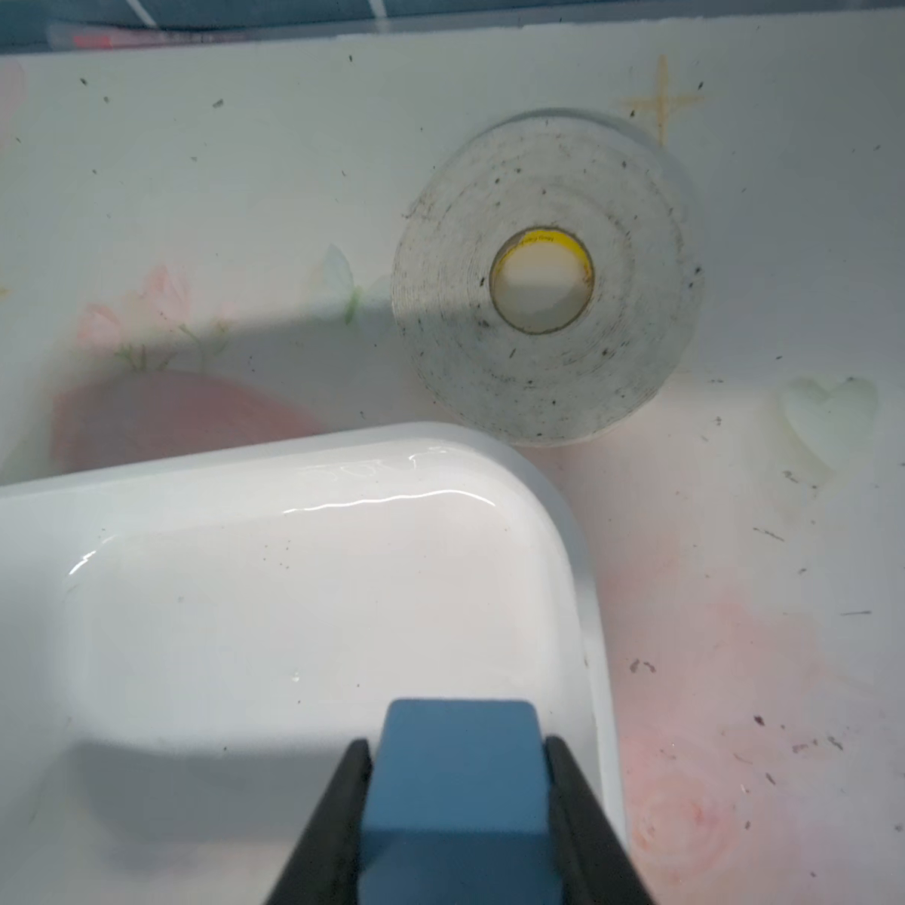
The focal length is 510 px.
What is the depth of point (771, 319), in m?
0.200
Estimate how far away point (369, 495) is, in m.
0.215
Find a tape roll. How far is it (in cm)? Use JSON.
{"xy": [552, 177], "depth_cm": 21.5}
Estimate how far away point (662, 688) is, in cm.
19.7
